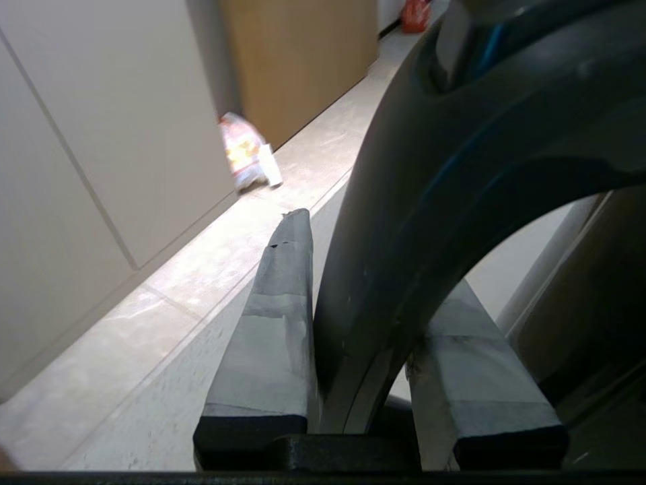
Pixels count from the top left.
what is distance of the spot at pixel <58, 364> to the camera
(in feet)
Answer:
Close to 4.6 feet.
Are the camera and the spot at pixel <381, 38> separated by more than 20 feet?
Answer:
No
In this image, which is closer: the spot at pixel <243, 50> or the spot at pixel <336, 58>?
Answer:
I'd say the spot at pixel <243, 50>.
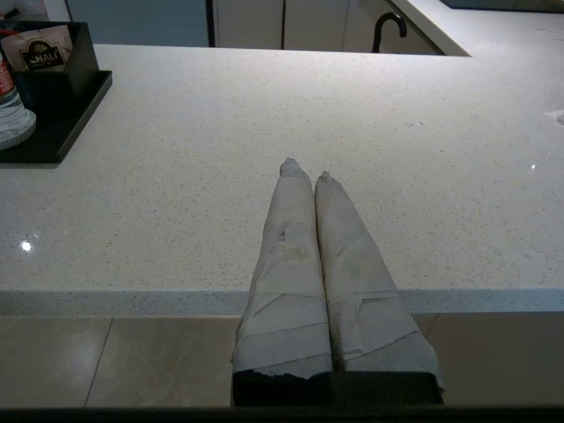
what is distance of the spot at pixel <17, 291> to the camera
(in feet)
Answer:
Close to 1.0 feet.
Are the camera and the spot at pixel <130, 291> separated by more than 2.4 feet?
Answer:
No
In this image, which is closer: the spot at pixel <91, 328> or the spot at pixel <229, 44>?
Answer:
I'd say the spot at pixel <91, 328>.
